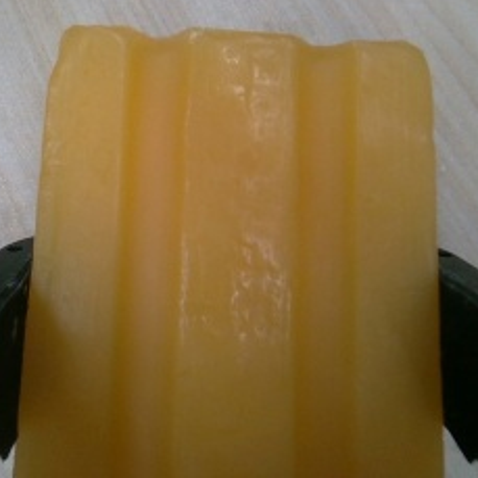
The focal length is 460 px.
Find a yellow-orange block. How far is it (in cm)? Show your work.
Pixel: (232, 347)
Endpoints: (36, 252), (435, 252)
Size in the image = 435 − 36 = 399 px
Real size ≈ 6.8 cm
Distance from the camera = focal length × real size / size in the image = 460 × 6.8 / 399 = 7.8 cm
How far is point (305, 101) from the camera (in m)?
0.08
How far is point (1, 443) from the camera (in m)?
0.07
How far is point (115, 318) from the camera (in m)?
0.08
